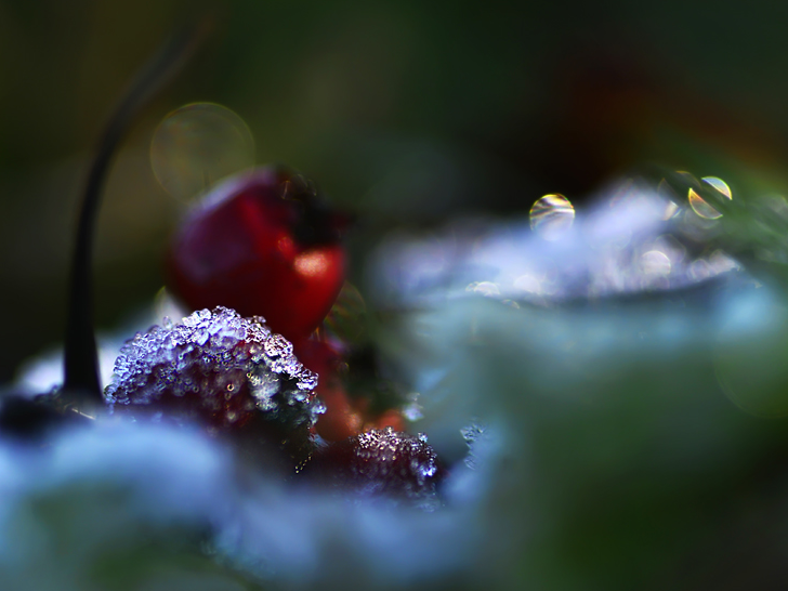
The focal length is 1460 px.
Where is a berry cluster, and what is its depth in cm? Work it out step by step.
Pixel: (240, 330)
Opposite edges: (92, 165), (395, 496)
Size in pixels = √((395 - 92)² + (496 - 165)²) = 449 px
True size ≈ 1.8 cm
Distance from the camera = focal length · true size / size in pixels = 1460 · 1.8 / 449 = 5.9 cm
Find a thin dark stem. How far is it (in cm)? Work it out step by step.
Pixel: (92, 199)
Opposite edges: (62, 389), (175, 35)
Size in pixels = √((175 - 62)² + (389 - 35)²) = 372 px
True size ≈ 1.6 cm
Distance from the camera = focal length · true size / size in pixels = 1460 · 1.6 / 372 = 6.3 cm
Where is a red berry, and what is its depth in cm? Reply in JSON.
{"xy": [261, 251], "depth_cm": 6.5}
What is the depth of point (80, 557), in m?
0.04
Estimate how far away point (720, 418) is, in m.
0.04
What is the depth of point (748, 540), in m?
0.04
